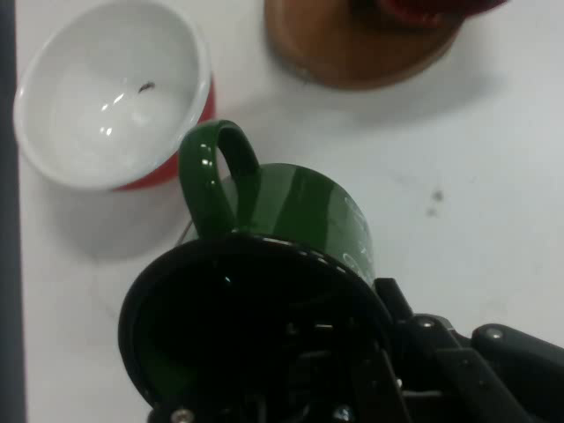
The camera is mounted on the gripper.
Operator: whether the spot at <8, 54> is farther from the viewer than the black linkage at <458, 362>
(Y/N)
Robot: Y.
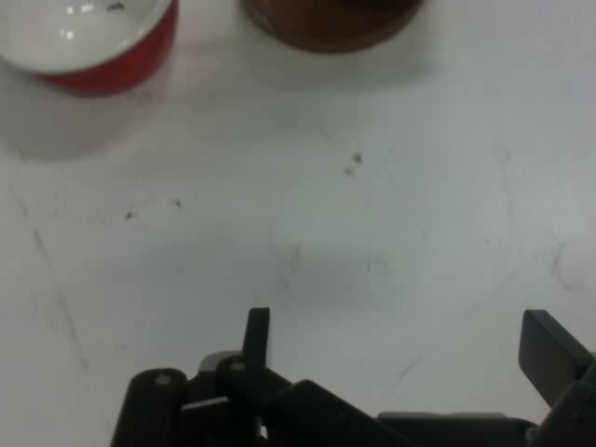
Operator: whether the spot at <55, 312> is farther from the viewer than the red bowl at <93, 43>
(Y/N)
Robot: N.
